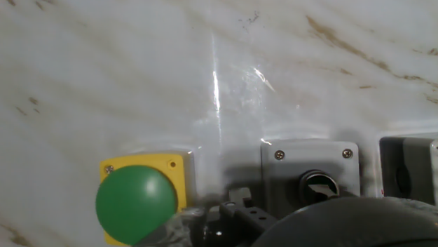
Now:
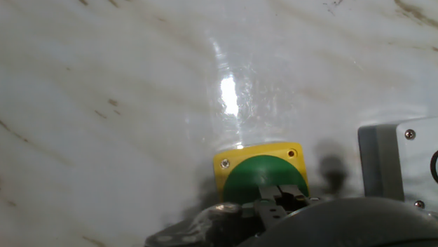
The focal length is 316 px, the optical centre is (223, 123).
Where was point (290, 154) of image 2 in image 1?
[172, 164]
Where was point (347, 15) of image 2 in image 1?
[261, 32]
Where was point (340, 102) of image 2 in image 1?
[247, 116]
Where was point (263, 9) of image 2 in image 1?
[181, 21]
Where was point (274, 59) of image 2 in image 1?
[188, 71]
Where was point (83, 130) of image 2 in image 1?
[4, 125]
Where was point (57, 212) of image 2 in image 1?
out of view
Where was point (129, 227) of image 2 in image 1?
[40, 218]
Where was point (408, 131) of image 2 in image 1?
[279, 152]
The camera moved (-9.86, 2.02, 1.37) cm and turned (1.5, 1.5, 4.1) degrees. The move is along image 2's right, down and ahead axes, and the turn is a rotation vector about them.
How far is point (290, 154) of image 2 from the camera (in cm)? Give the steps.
Match in image 1: (172, 164)
Lens distortion: small
Without the rotation = (172, 164) rotated by (-1.5, -1.5, -4.1) degrees = (167, 177)
Parallax in x = 167 - 290 = -123 px
Pixels from centre = 167 - 223 = -56 px
Depth = (focal length · move right - pixels from centre · move ahead) / parallax = (316 · (-9.86) - (-56) · 1.37) / (-123) = (-3115.76 - (-76.72)) / (-123) = -3039.04 / (-123) = 24.7 cm
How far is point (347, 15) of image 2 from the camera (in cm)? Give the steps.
Match in image 1: (261, 32)
Lens distortion: small
Without the rotation = (261, 32) rotated by (-1.5, -1.5, -4.1) degrees = (246, 39)
Parallax in x = 246 - 347 = -101 px
Pixels from centre = 246 - 223 = 23 px
Depth = (focal length · move right - pixels from centre · move ahead) / parallax = (316 · (-9.86) - 23 · 1.37) / (-101) = (-3115.76 - 31.51) / (-101) = -3147.27 / (-101) = 31.2 cm
